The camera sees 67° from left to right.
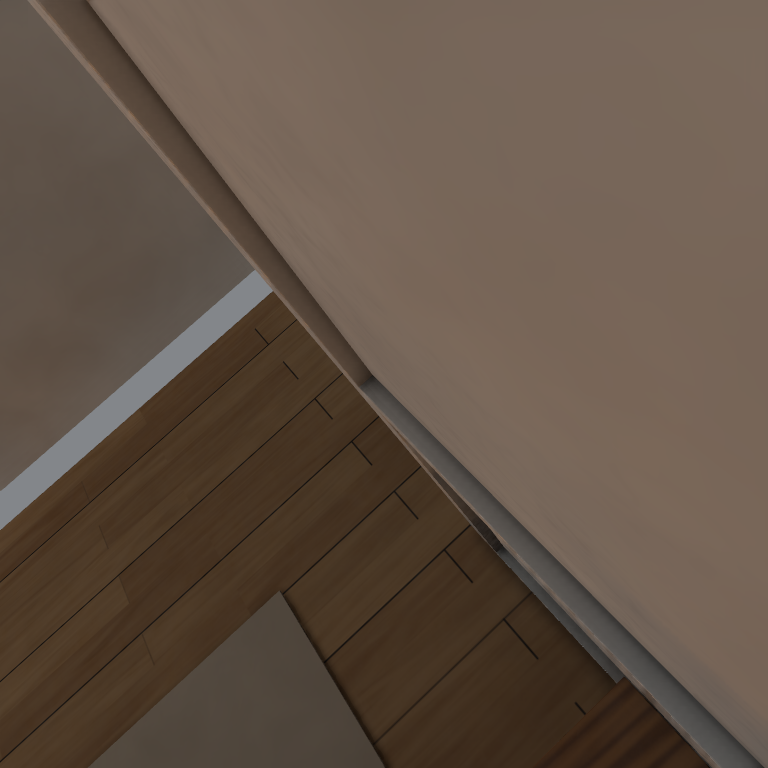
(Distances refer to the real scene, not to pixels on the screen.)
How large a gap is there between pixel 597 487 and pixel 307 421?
182.1 cm

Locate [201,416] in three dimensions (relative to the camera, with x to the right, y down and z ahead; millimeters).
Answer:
(-694, 124, 2199)

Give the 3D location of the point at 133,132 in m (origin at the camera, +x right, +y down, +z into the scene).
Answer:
(-0.827, -0.830, 1.909)

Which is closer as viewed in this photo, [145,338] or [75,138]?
[75,138]

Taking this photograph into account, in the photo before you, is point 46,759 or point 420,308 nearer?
point 420,308

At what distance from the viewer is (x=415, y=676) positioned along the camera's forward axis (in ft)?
4.886

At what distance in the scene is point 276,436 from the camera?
2.024 m

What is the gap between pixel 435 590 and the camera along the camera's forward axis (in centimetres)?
157.5

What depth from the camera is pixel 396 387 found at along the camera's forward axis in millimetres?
613

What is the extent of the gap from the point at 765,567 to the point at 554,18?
0.137 meters

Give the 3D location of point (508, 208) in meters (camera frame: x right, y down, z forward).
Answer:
(0.024, -0.034, 0.114)

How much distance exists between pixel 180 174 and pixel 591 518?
1.326ft

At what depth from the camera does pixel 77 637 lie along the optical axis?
6.302ft

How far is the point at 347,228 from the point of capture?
0.796 ft

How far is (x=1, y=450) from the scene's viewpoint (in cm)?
229.9

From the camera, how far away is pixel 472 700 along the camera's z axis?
1417 mm

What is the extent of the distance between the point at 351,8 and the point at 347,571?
1.705m

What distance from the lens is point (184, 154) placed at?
0.459 meters

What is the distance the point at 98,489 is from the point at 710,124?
96.98 inches

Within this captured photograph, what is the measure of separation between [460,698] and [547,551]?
41.09 inches

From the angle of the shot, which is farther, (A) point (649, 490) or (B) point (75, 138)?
(B) point (75, 138)

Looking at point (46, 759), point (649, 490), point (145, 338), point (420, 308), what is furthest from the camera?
point (145, 338)

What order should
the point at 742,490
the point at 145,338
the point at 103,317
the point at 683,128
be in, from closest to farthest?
the point at 683,128 < the point at 742,490 < the point at 103,317 < the point at 145,338
